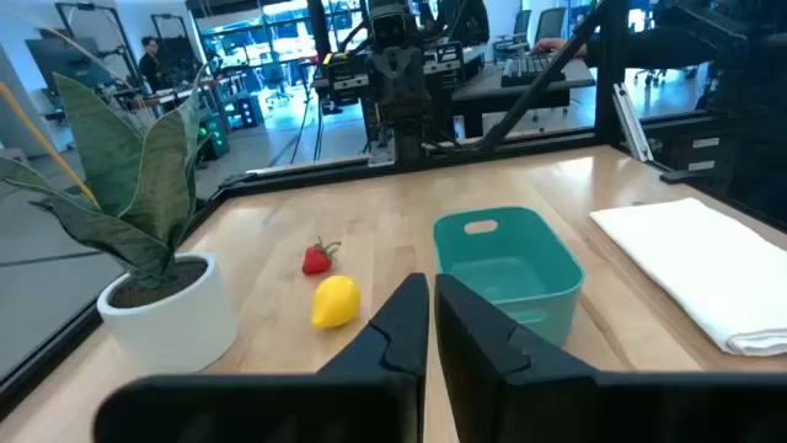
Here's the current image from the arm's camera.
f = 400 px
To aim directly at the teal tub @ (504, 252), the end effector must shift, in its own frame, down.
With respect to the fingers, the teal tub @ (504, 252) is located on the right.
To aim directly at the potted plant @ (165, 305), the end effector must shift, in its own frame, down.
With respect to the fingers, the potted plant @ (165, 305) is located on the left.
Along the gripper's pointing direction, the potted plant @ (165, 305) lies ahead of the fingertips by 17.1 cm.
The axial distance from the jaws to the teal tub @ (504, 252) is 28.3 cm.
